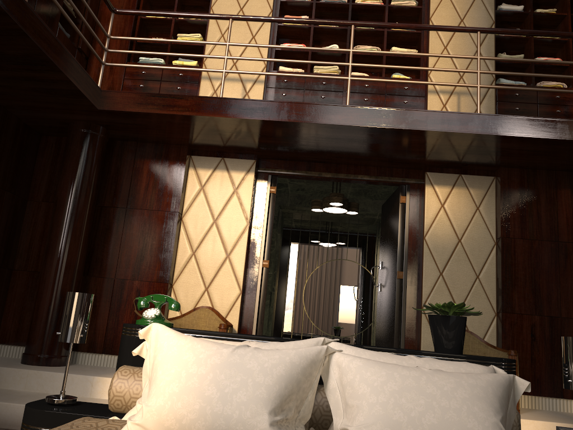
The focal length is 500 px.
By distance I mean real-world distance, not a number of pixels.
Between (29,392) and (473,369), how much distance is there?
9.65 feet

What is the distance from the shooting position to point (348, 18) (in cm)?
490

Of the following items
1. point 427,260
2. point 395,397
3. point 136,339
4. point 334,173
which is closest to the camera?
point 395,397

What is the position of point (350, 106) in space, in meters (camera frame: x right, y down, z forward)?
(0.47, -0.81, 3.71)

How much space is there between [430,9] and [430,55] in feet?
3.87

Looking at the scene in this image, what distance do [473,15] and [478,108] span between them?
1482mm

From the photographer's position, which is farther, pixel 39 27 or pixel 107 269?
pixel 107 269

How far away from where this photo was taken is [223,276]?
4.20 meters

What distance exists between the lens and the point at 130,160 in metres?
4.38

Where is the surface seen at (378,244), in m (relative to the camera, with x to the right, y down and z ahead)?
(1.12, 0.36, 6.03)

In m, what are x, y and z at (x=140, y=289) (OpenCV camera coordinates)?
(-1.21, 0.62, 4.12)

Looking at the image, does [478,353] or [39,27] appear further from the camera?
[478,353]

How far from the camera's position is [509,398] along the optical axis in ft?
4.18

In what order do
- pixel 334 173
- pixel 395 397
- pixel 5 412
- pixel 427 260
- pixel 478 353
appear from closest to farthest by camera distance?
pixel 395 397
pixel 5 412
pixel 478 353
pixel 427 260
pixel 334 173

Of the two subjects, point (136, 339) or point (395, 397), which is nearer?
point (395, 397)

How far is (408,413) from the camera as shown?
1.13m

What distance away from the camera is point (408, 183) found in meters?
4.46

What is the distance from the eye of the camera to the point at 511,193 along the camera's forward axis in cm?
416

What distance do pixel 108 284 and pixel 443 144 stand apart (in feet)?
9.64

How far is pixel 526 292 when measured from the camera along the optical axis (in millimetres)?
3970

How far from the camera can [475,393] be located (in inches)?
46.5

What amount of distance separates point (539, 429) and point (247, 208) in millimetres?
2682

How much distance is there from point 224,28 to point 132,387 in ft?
12.7
